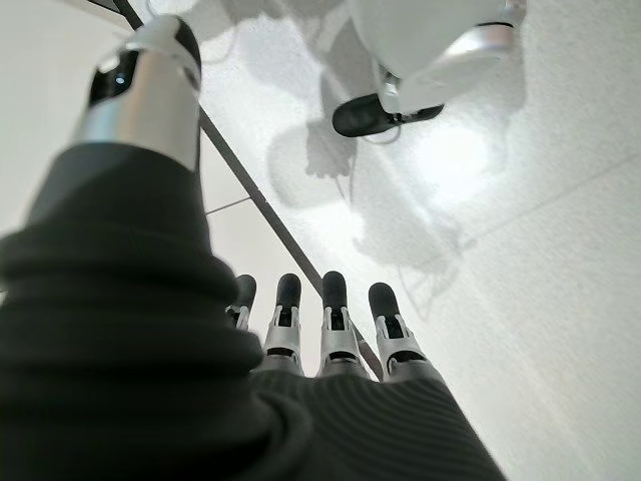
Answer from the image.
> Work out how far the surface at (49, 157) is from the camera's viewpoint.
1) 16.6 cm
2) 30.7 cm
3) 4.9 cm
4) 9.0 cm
2
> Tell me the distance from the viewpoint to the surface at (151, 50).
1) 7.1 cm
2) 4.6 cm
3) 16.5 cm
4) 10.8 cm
1
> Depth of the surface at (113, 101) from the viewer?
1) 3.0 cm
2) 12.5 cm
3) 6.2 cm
3
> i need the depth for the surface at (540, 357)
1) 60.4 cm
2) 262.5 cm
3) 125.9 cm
1
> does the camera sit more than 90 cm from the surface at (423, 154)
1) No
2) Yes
1
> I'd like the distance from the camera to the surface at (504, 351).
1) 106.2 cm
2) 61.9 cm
2
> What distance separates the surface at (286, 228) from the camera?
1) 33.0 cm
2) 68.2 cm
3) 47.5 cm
2
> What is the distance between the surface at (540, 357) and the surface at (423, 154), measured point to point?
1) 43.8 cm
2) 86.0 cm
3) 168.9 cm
1
